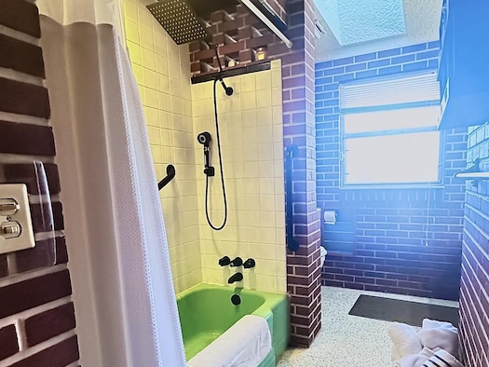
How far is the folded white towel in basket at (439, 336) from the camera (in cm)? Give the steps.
Edges: (420, 330), (459, 342)
Physical span ≈ 25.0 cm
Span in pixels = √((459 - 420)² + (342 - 330)²) = 41 px
Focal length ≈ 310 px
Distance from the camera = focal length · physical span / span in pixels = 310 · 25.0 / 41 = 189.0 cm
